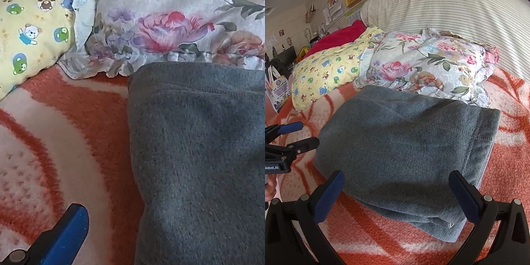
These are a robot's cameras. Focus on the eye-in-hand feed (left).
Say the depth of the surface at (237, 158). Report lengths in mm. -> The surface at (237, 158) appears at a camera distance of 182 millimeters.
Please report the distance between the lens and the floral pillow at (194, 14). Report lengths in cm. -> The floral pillow at (194, 14) is at a depth of 32.2 centimeters.
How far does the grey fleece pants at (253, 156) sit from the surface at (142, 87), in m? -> A straight line from the surface at (142, 87) to the grey fleece pants at (253, 156) would be 0.126 meters long.
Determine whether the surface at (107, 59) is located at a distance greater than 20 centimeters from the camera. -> yep
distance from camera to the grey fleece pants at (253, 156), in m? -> The distance from the camera to the grey fleece pants at (253, 156) is 0.181 meters.
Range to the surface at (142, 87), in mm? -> Along the camera's viewing axis, the surface at (142, 87) is 236 millimeters out.
